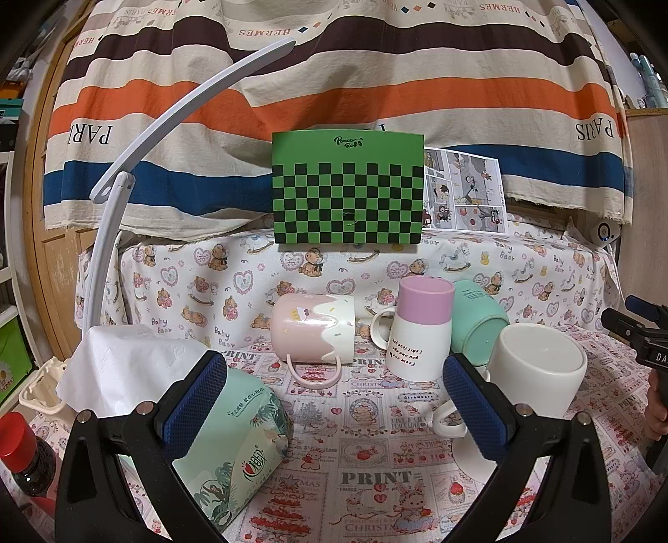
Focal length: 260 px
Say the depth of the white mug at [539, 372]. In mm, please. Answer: Depth: 101 mm.
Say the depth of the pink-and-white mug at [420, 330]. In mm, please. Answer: Depth: 253 mm.
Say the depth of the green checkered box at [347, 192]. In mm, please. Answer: Depth: 273 mm.
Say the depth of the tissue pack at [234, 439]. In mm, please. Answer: Depth: 142 mm.
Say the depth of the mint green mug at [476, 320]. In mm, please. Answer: Depth: 255 mm.
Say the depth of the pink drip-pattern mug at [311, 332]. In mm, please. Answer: Depth: 267 mm.
